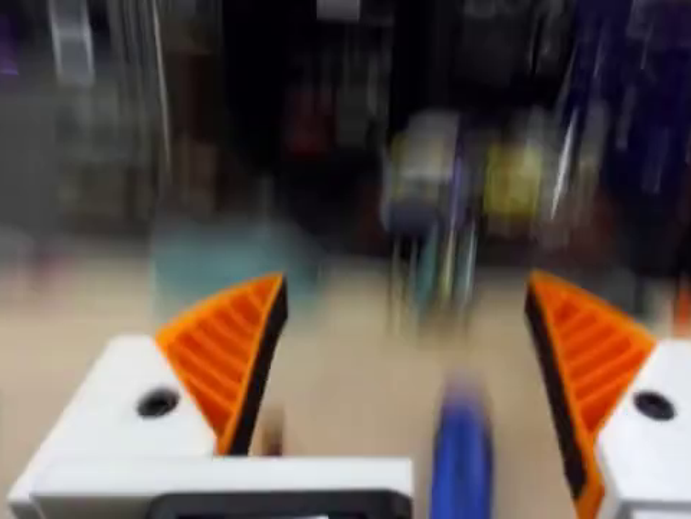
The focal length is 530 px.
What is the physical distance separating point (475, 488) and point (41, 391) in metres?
0.47

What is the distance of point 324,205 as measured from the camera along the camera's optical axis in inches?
95.12

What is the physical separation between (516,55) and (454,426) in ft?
5.42

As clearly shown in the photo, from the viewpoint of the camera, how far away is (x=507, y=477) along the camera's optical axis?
481 mm

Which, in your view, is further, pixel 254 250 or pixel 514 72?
pixel 514 72

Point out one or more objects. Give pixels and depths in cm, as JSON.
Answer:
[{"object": "screwdriver", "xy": [461, 447], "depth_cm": 46.5}]

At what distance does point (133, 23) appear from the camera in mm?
2181

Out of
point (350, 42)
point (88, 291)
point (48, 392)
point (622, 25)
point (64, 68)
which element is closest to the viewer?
point (48, 392)

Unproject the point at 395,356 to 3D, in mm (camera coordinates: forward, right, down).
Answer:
(646, 62, 120)

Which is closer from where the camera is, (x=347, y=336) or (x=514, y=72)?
(x=347, y=336)

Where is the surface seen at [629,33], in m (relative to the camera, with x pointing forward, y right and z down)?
(1.552, 0.880, -0.700)

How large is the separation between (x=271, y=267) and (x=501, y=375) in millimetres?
325

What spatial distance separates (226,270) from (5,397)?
274 mm

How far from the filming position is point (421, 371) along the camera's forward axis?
62.2cm

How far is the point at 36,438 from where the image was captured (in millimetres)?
538

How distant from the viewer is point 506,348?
0.66 meters

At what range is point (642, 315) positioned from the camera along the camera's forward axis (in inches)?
28.04

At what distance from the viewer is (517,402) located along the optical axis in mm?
570
